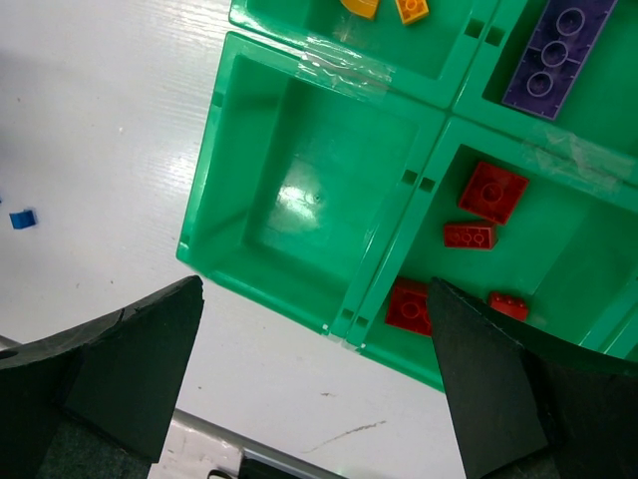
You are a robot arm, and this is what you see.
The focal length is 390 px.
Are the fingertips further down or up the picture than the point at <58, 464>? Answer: In the picture, the fingertips appear further up.
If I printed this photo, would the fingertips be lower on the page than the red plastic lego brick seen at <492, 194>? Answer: Yes.
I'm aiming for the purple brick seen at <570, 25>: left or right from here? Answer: Confirmed: right.
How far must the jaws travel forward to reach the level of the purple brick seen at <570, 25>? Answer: 13.8 cm more.
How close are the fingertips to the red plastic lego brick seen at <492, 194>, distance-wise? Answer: Estimated at 15.1 cm.
